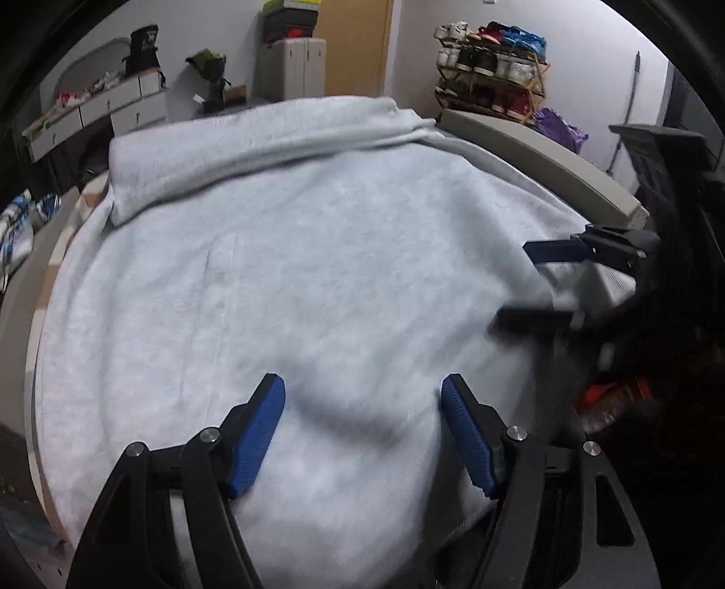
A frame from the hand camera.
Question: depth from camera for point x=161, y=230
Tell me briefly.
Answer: The camera is 19.6 cm from point x=161, y=230.

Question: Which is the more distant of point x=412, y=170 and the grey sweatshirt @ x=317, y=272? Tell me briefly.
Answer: I'd go with point x=412, y=170.

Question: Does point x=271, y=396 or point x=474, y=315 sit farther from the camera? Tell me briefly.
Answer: point x=474, y=315

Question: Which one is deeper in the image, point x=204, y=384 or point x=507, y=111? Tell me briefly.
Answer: The more distant is point x=507, y=111.

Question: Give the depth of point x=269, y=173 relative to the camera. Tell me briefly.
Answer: I'd say 26.0 cm.

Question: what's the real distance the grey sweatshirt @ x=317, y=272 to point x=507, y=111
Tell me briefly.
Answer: Somewhere around 154.1 cm.

